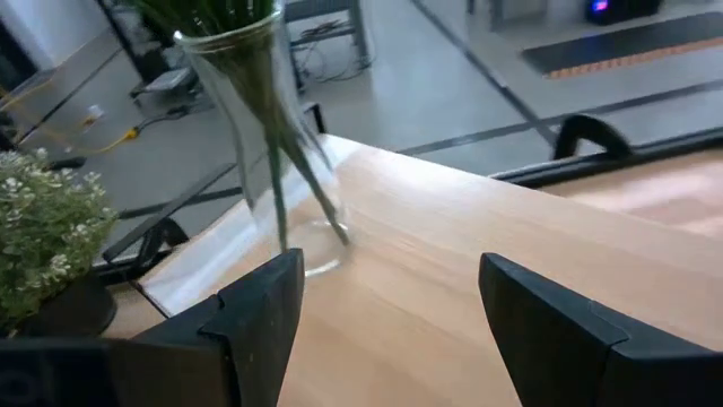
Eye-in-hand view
Prompt: The gripper should point straight at the vase at (266, 135). How far must it move in each in-plane direction?
a. left 56 mm, then down 28 mm b. right 56 mm, then up 28 mm c. right 56 mm, then down 28 mm d. left 56 mm, then up 28 mm
Response: d. left 56 mm, then up 28 mm

